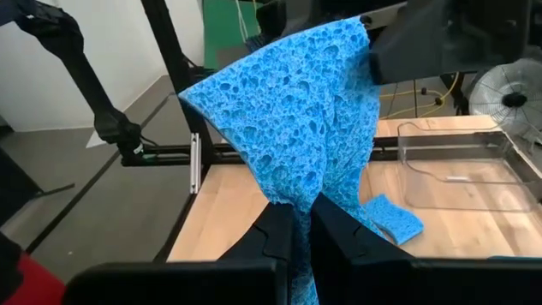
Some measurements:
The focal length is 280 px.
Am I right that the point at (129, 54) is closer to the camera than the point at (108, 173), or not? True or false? False.
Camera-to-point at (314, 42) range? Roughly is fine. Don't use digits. Ninety-four millimetres.
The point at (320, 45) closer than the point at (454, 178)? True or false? True.
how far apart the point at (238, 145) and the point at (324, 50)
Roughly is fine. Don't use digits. Forty-four millimetres.
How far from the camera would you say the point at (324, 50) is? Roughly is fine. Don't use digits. Ninety-five millimetres.
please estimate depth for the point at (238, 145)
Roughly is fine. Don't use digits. Ninety-one millimetres.
